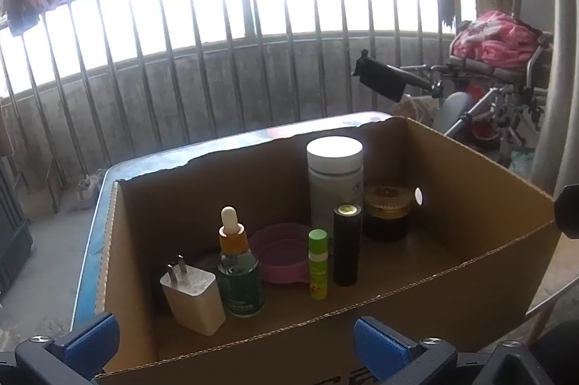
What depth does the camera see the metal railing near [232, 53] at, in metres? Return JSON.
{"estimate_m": 1.561}

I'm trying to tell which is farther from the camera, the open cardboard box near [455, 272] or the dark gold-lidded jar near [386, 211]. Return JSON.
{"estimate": "dark gold-lidded jar"}

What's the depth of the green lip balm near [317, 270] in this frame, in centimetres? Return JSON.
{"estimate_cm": 28.9}

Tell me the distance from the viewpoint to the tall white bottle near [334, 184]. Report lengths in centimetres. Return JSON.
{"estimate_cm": 30.4}

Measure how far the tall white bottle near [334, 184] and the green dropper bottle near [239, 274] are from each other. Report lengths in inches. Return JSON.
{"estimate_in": 4.4}

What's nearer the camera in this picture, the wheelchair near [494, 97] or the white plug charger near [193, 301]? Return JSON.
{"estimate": "white plug charger"}

